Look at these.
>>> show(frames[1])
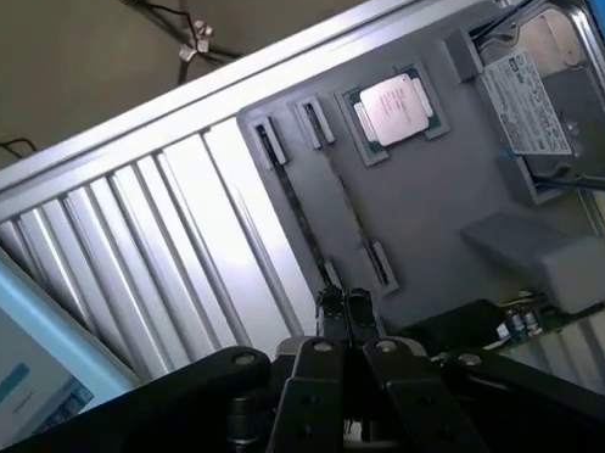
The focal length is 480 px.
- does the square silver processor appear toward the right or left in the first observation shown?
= right
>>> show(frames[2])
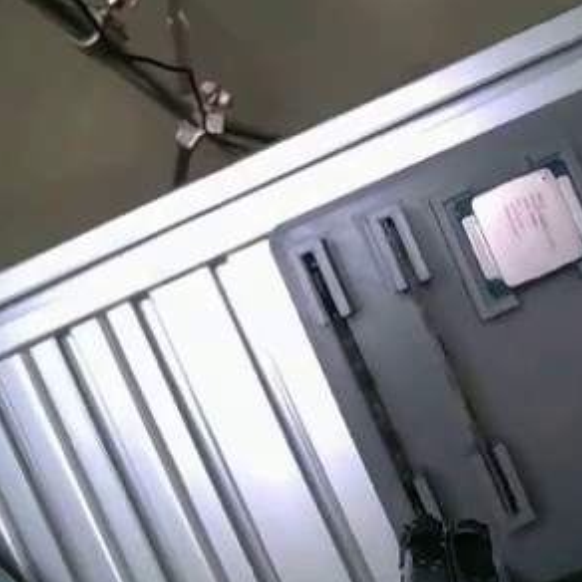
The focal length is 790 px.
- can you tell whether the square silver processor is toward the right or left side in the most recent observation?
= right
